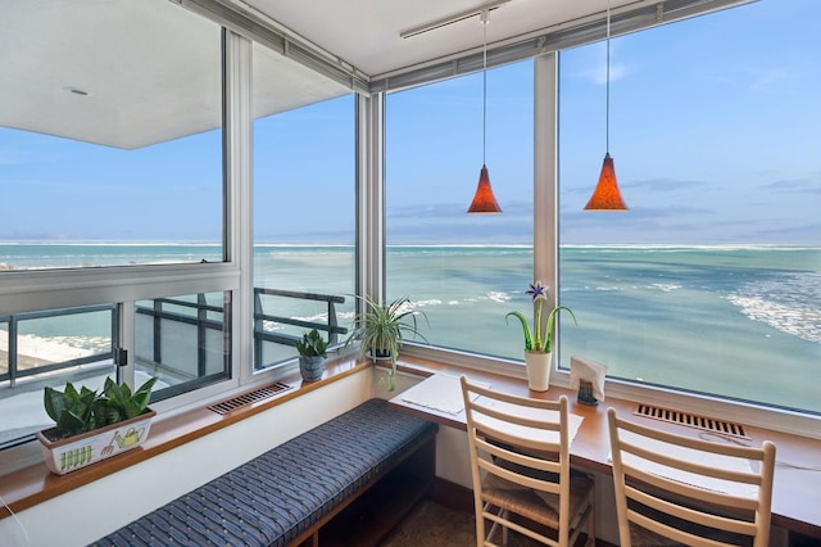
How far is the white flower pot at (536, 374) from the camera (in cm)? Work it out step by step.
Edge pixels: (538, 352), (536, 391)
Actual size ≈ 21.6 cm
Size in the image = sqrt((538 - 536)^2 + (391 - 352)^2) = 39 px
Focal length ≈ 400 px
Distance from the camera = focal length * actual size / size in the image = 400 * 21.6 / 39 = 221.5 cm
